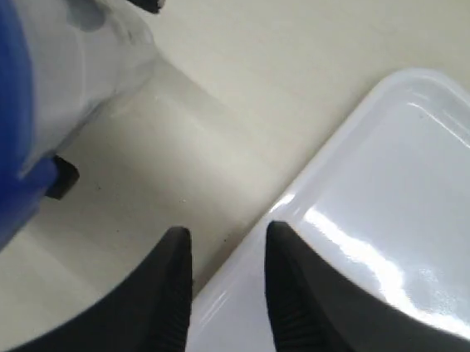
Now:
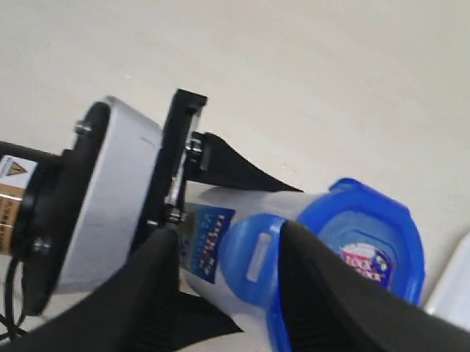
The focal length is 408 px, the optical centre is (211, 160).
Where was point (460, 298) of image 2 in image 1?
[361, 157]
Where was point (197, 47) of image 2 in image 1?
out of view
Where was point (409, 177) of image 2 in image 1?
[337, 5]
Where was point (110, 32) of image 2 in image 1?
out of view
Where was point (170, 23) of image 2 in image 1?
out of view
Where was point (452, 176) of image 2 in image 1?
[389, 12]
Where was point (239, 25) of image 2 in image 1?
out of view
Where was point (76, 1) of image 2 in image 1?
out of view
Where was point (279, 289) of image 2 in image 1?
on the gripper
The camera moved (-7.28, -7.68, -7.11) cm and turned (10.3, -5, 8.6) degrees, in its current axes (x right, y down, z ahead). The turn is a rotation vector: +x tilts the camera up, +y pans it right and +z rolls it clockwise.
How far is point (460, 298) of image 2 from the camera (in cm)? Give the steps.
In image 1: (361, 157)
Lens distortion: small
Corrected for the turn = (361, 157) rotated by (-10.3, 5, -8.6) degrees = (408, 206)
Disparity in y = 206 - 298 = -92 px
Pixels from centre = 206 - 160 = 46 px
Depth = (focal length × move down - pixels from centre × move ahead) / disparity = (408 × (-7.68) - 46 × (-7.11)) / (-92) = (-3133.44 - (-327.06)) / (-92) = -2806.38 / (-92) = 30.5 cm
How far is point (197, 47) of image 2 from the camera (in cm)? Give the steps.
In image 1: out of view, so can't triangulate
Estimated depth ≈ 39.2 cm
